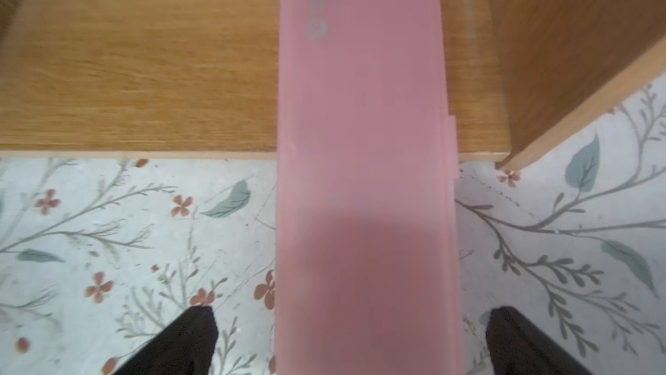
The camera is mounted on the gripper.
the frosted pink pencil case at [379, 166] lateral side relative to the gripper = Right
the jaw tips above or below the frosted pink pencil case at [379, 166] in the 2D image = Below
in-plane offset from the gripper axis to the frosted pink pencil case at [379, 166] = Right: 0.011 m and up: 0.029 m
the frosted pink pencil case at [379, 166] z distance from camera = 0.124 m
